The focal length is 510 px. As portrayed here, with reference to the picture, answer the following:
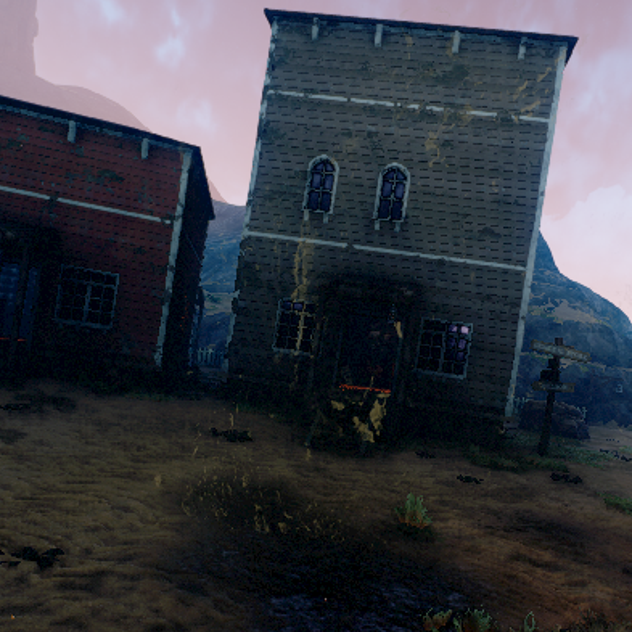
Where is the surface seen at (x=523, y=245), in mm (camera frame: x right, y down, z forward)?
(5614, -1884, 13505)

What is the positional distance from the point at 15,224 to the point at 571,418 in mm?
19845

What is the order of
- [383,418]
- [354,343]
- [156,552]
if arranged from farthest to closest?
[354,343] > [383,418] > [156,552]

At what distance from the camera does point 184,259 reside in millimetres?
17100

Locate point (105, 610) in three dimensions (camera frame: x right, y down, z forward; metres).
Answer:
(-1.42, 2.01, 3.51)

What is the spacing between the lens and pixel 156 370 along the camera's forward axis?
1482cm

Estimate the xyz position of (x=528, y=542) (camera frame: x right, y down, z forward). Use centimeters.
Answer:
(267, 285, 595)

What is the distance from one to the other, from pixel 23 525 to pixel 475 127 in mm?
13546

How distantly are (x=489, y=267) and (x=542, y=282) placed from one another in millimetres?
38103

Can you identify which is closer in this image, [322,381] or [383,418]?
[383,418]

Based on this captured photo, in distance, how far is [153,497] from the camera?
6.15 meters

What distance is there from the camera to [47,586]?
377 centimetres

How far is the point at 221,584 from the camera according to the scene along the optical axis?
160 inches

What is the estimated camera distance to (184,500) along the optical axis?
244 inches

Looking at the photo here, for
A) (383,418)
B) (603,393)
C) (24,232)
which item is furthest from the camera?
(603,393)

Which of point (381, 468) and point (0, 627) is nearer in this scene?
point (0, 627)

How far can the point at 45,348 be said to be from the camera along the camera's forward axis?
1460 centimetres

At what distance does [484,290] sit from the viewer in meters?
13.6

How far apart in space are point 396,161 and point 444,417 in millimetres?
7151

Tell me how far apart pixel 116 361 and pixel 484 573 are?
1218cm

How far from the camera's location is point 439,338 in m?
20.1

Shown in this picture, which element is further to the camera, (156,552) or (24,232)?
(24,232)

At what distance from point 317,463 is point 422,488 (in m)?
1.93
